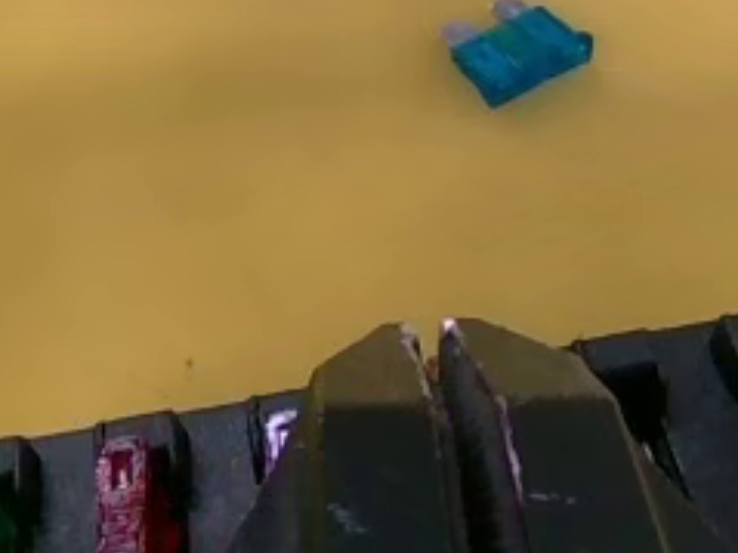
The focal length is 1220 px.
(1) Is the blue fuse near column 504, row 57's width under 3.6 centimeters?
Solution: Yes
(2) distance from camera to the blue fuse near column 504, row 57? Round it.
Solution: Estimated at 18 centimeters.
